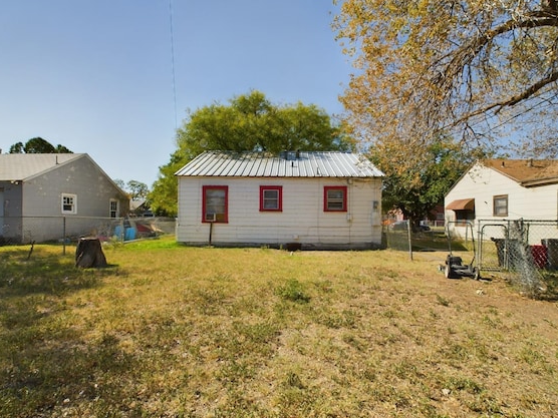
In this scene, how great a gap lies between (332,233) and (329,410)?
430 inches

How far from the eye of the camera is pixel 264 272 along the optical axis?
7845 mm

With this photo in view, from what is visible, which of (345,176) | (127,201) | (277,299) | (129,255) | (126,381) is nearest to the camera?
(126,381)

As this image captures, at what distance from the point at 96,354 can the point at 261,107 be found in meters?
22.1

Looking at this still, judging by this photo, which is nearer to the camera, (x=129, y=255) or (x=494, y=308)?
(x=494, y=308)

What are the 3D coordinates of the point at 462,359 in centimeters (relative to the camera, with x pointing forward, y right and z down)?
(334, 208, 171)

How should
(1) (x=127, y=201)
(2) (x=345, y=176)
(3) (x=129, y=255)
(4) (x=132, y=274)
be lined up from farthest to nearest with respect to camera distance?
(1) (x=127, y=201), (2) (x=345, y=176), (3) (x=129, y=255), (4) (x=132, y=274)

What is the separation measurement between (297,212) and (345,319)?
883cm

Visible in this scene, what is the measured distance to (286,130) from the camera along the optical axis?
75.3 ft

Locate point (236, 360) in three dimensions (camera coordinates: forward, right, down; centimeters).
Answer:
(327, -47, 167)

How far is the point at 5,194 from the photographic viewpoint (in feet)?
47.4

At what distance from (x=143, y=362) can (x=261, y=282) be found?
3682 mm

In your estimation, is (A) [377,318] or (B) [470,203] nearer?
(A) [377,318]

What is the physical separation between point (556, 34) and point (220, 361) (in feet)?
30.3

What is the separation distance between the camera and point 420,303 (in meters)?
5.43

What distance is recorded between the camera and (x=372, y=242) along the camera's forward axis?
43.4 feet

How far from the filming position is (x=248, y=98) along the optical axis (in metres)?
23.1

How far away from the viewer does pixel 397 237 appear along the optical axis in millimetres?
13731

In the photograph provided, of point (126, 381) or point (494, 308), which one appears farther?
point (494, 308)

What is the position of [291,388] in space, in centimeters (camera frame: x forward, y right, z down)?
(276, 12, 167)

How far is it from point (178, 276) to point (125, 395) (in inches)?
187

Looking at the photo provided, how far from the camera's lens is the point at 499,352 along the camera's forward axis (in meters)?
3.52

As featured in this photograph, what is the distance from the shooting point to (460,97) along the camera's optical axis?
6.74 metres
